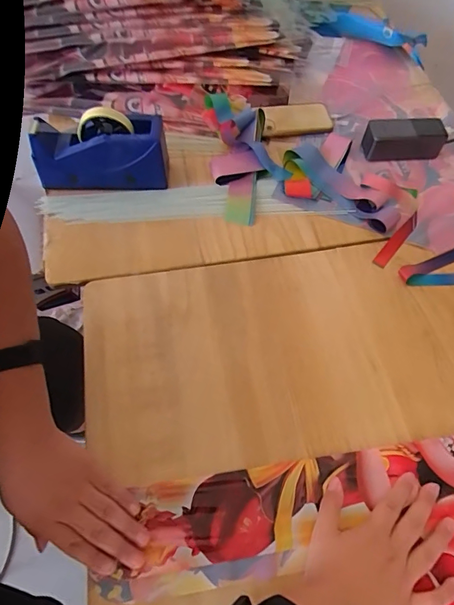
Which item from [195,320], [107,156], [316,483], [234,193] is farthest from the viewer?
[234,193]

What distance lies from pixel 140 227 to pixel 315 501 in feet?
1.49

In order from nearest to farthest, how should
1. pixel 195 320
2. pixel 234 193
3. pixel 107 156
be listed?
pixel 195 320 < pixel 107 156 < pixel 234 193

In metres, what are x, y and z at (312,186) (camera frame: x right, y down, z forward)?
(0.142, -0.194, 0.695)

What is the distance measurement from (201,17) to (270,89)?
189 mm

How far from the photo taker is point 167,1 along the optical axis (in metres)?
0.77

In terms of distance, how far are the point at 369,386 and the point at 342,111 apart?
1.759ft

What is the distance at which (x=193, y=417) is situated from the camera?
0.51m

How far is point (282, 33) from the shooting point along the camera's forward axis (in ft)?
2.60

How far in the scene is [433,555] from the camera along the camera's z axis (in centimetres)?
42.7

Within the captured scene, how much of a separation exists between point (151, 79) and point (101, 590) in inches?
30.49

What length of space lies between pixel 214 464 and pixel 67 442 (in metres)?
0.16

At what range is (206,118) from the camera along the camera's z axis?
0.75m

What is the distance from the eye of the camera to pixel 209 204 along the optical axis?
0.68 metres

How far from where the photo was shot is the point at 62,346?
59.7 cm

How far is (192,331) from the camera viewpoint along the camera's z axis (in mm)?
564

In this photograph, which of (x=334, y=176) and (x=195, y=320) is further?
(x=334, y=176)

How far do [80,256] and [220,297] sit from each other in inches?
8.58

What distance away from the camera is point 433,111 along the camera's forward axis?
32.58 inches

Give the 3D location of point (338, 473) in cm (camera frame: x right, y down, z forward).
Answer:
(12.7, 19.4, 47.3)

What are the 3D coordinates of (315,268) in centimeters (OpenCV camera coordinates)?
(13.4, -5.1, 62.7)

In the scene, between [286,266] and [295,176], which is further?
[295,176]

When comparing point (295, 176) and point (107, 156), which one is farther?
point (295, 176)
